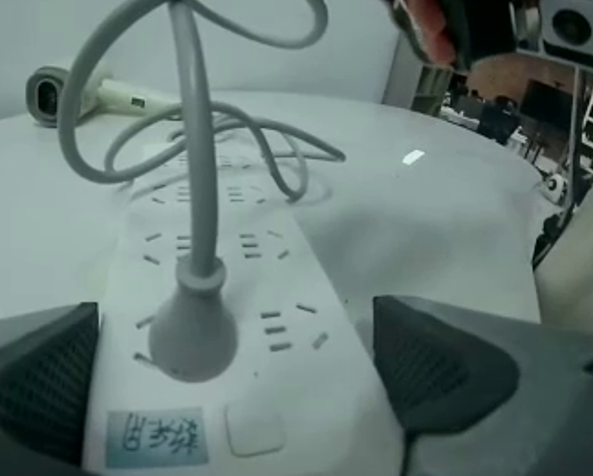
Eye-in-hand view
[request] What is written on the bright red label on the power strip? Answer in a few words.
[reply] The label is blue, with dark handwritten characters.
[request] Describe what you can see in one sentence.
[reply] A white power strip with a grey plug and cord lies on a white table between two dark-padded gripper fingers, with a pale hair dryer-like object behind it and a cluttered room in the background.
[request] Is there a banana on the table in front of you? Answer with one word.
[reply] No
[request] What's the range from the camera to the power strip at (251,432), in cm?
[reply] 6.9 centimetres.
